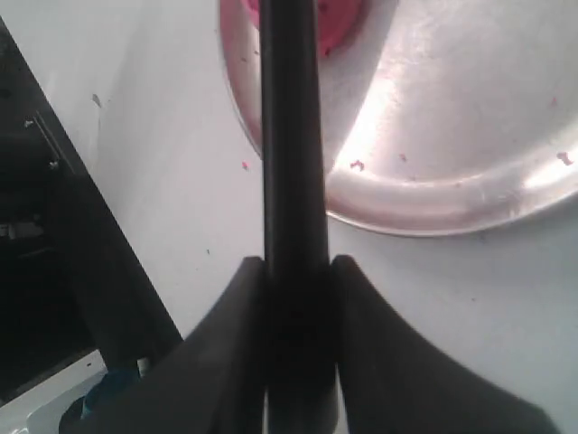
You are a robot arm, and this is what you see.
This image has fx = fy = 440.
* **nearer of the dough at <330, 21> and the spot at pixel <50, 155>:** The dough at <330, 21>.
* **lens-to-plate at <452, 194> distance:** 0.21 m.
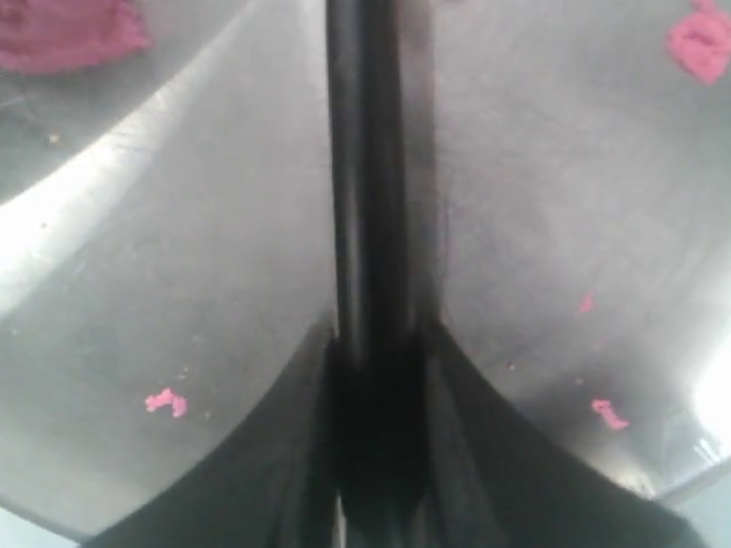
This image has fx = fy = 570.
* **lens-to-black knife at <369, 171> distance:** 0.11 m.
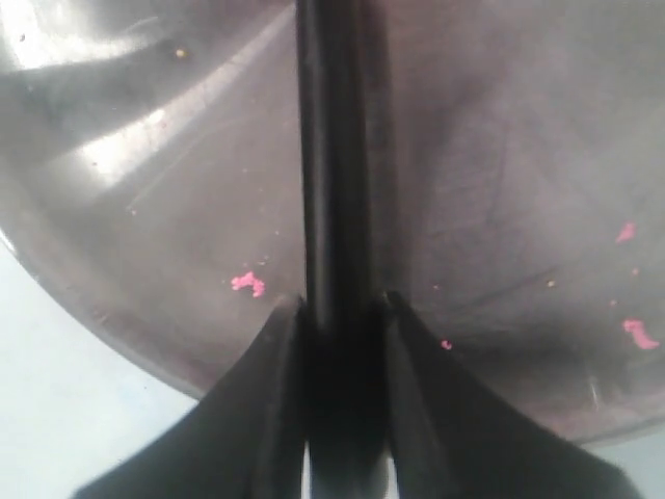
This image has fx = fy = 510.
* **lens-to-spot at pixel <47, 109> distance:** 0.13 m.
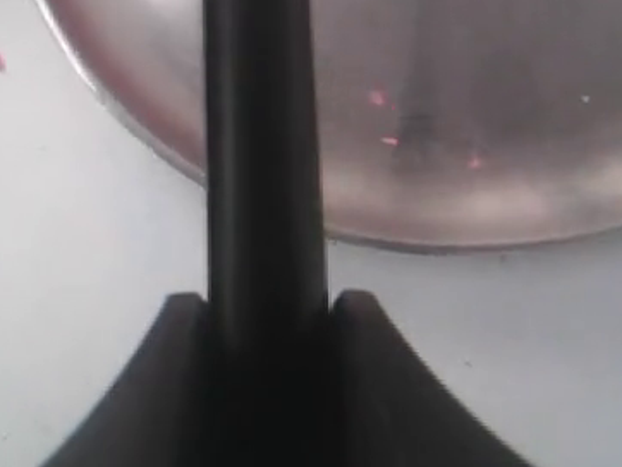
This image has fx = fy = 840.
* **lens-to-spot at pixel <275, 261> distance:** 0.11 m.
